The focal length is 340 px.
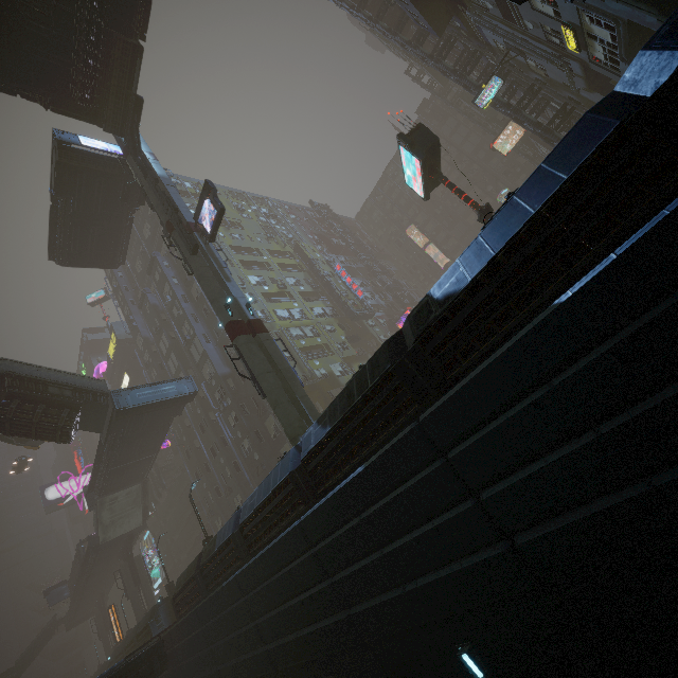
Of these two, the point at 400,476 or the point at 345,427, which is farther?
the point at 345,427

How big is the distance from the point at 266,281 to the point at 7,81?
26.6 metres

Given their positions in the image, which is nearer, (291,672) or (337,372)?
(291,672)

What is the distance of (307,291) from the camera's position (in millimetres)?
46781

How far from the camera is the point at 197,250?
2022 centimetres

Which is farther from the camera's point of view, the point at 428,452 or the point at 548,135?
the point at 548,135

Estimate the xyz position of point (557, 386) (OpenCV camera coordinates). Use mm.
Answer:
(3668, 790, 5684)

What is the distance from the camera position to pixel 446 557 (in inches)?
293

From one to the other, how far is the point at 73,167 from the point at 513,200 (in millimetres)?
31058

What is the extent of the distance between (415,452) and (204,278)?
1632 centimetres

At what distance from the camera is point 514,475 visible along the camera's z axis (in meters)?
6.38

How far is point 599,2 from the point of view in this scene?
13.0 metres

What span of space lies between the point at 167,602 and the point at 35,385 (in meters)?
19.0

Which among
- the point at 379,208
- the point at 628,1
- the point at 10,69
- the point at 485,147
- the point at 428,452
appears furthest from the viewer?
the point at 379,208

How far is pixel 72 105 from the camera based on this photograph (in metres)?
22.5

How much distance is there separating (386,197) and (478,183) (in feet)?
66.1

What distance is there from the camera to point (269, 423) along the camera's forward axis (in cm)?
3116

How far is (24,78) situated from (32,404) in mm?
20117

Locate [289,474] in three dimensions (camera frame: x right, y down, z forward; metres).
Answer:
(-1.71, 4.70, 11.79)

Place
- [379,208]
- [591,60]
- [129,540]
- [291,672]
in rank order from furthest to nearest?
1. [379,208]
2. [129,540]
3. [591,60]
4. [291,672]

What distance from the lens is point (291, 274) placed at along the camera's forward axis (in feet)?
156

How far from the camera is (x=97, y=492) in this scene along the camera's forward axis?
3400 centimetres

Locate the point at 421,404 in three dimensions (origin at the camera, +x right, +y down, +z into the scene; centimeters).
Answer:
(192, 153, 794)
